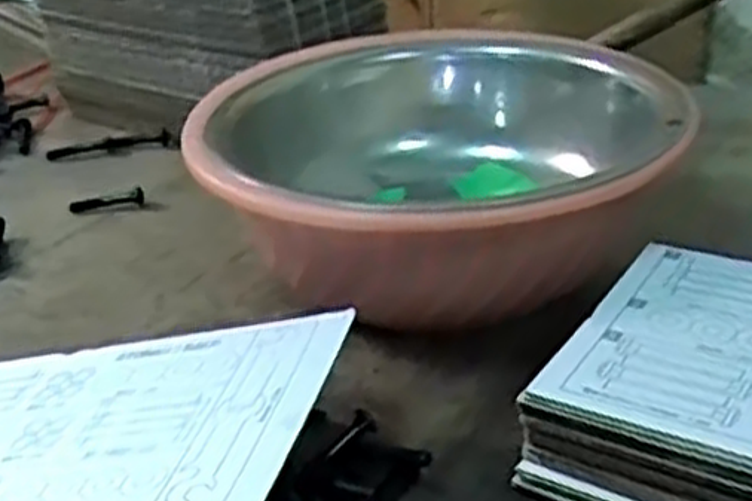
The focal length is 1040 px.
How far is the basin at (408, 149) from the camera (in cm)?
81.1
